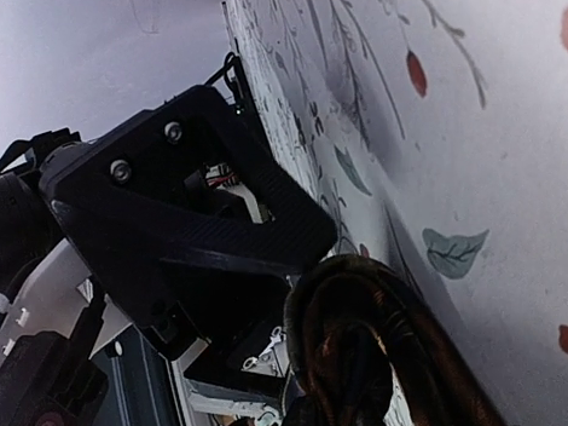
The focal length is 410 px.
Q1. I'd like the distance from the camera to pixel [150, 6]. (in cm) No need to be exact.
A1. 51 cm.

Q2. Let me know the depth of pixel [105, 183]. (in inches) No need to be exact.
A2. 4 in.

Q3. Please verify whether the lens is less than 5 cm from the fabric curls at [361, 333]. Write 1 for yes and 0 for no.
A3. 0

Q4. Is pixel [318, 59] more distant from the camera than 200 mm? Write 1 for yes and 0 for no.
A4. 0

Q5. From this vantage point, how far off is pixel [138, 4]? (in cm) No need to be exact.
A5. 50 cm.

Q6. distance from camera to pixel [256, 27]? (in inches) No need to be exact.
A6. 10 in.

